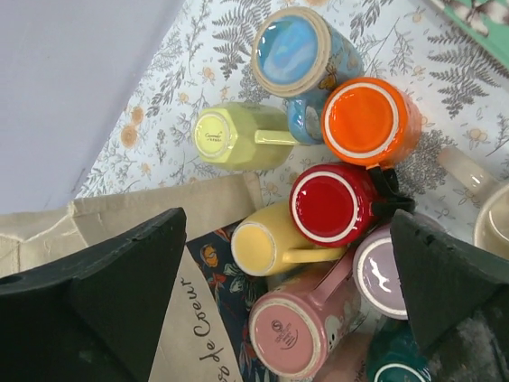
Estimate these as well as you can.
1. Tap the cream mug seen at (267, 244) on its side nearest the orange mug seen at (370, 119). Does it scoot right or left as the camera sees it?
(A) right (B) left
(B)
2. If fog creeps into the image from the bottom edge, which of the cream mug seen at (267, 244) or the orange mug seen at (370, 119) is swallowed first?
(A) the orange mug (B) the cream mug
(B)
3. If the teal mug seen at (395, 359) were removed, would the number of items to the right of the gripper, from the camera's view, go down?
(A) yes (B) no
(A)
4. If the arms must not cross, with one working from the image's left and the other from its right, which object goes to the right arm, the cream mug seen at (267, 244) or the teal mug seen at (395, 359)?
(A) the cream mug (B) the teal mug
(B)
5. To back off from the orange mug seen at (370, 119), should the gripper head left or right in the camera's view?
(A) right (B) left
(B)
